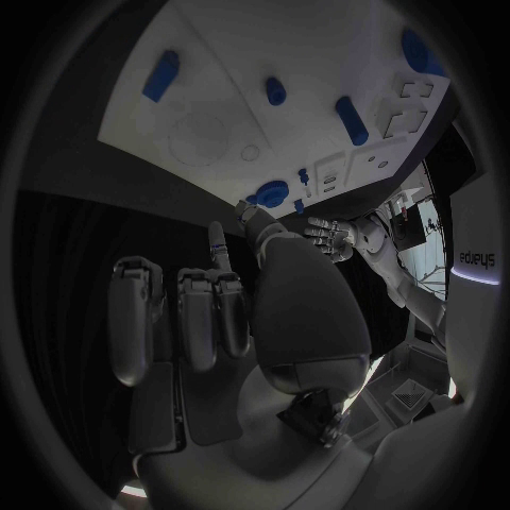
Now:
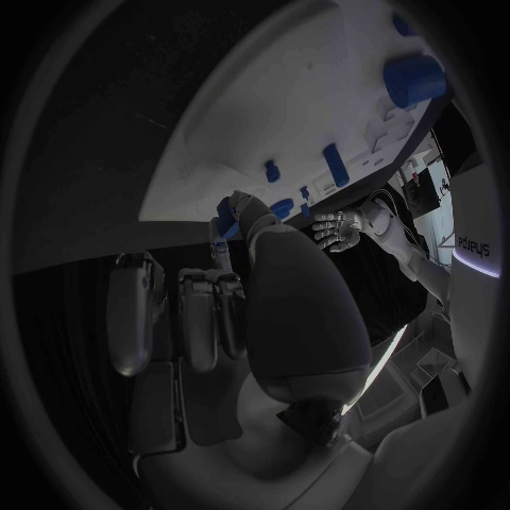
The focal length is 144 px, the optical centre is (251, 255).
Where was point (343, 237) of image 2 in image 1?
[336, 249]
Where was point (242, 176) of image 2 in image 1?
[235, 109]
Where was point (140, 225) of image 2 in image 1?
[100, 152]
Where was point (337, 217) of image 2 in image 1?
[331, 226]
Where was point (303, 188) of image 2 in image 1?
[302, 171]
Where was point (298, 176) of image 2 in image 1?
[302, 137]
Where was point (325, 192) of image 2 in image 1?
[324, 188]
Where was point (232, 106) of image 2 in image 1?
out of view
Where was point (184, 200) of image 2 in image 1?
[156, 122]
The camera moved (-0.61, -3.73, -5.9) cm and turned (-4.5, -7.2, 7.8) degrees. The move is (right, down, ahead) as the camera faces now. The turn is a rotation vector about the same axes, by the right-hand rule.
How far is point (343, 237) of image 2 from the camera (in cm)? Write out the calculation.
In image 1: (336, 249)
Lens distortion: too large to triangulate
Depth ≈ 41.2 cm
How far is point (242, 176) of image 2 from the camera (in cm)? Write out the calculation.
In image 1: (235, 109)
Lens distortion: too large to triangulate
Depth ≈ 15.4 cm
